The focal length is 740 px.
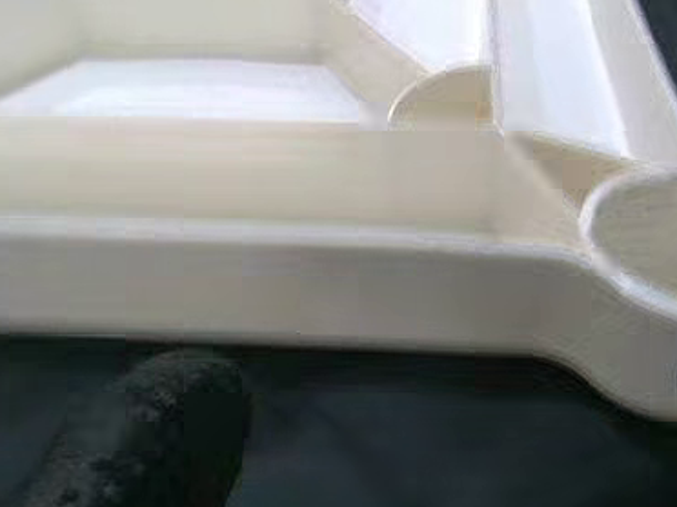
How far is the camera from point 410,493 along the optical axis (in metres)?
0.172

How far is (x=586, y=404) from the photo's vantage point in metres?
0.183

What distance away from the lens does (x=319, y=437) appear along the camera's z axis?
18.4cm

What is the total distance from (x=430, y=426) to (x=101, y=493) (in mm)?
129

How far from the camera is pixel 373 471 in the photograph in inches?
6.95

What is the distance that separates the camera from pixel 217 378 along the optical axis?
0.089 meters

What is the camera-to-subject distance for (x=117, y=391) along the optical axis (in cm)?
8.0

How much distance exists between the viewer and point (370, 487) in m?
0.174

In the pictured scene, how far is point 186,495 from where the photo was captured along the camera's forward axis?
7.7 centimetres

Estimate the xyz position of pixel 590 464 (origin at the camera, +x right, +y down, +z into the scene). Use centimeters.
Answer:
(6.1, 5.2, 17.3)

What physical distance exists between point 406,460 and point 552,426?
0.038 meters

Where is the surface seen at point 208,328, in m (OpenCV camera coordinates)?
(-0.034, 0.020, 0.203)

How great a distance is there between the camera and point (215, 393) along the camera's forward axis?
0.290 ft

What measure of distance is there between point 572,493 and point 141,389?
0.126m

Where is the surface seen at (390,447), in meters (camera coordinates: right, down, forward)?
(0.013, 0.048, 0.180)
